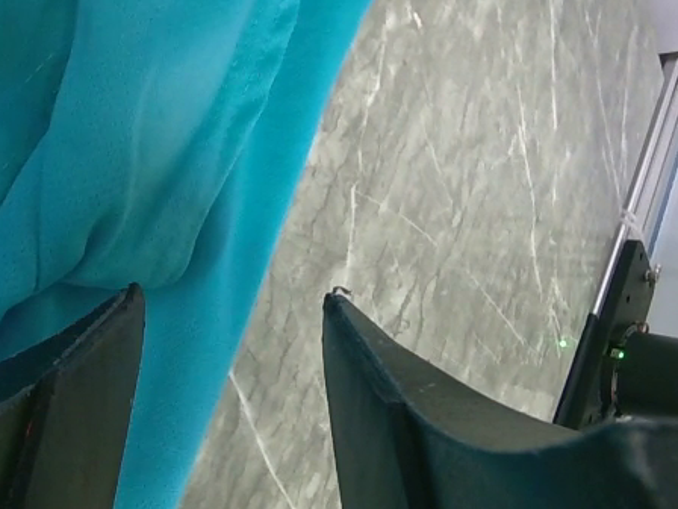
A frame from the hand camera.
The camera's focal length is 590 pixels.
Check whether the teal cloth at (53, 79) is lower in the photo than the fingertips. No.
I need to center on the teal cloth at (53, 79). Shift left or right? Left.
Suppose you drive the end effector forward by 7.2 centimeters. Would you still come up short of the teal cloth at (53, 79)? No.
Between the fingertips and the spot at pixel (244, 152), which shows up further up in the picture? The spot at pixel (244, 152).
